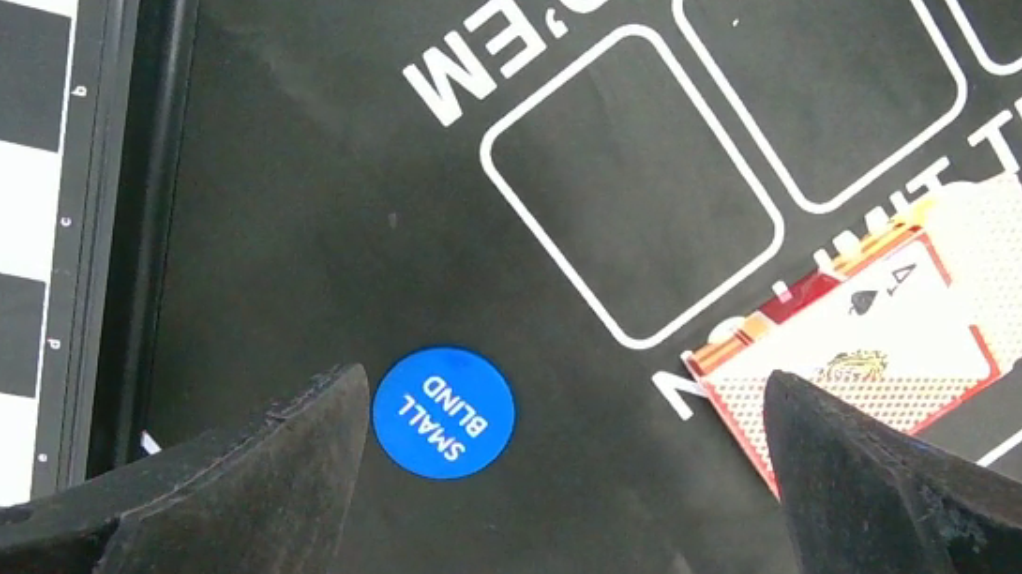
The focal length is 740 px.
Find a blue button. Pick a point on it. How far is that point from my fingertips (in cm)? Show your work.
Where the fingertips would meet: at (563, 386), depth ≈ 14.9 cm
Blue button: at (443, 402), depth ≈ 25.7 cm
Ahead = object depth - fingertip depth = 25.7 - 14.9 = 10.8 cm
Right of the fingertips ≈ -4.3 cm
Down from the fingertips ≈ 1.9 cm
Distance = √(ahead² + right² + down²) = √(10.8² + (-4.3)² + 1.9²) = 11.8 cm
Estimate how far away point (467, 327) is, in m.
0.255
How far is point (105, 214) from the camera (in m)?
0.198
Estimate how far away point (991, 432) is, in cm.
28.8
